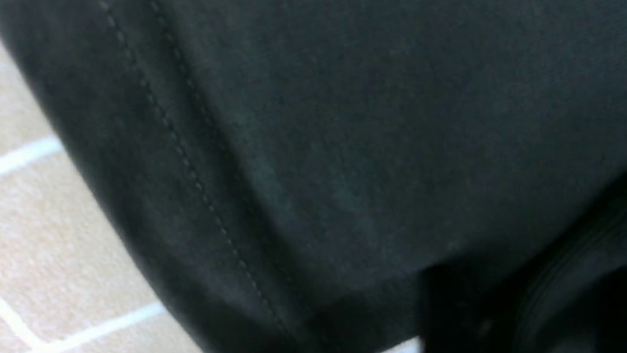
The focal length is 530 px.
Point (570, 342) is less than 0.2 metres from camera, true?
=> Yes
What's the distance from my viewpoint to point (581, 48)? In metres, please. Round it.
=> 0.09 metres
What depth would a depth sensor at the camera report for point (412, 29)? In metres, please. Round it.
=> 0.09 metres
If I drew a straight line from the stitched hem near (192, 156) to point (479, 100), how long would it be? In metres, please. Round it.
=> 0.05 metres
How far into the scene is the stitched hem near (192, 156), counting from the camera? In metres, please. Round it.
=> 0.09 metres
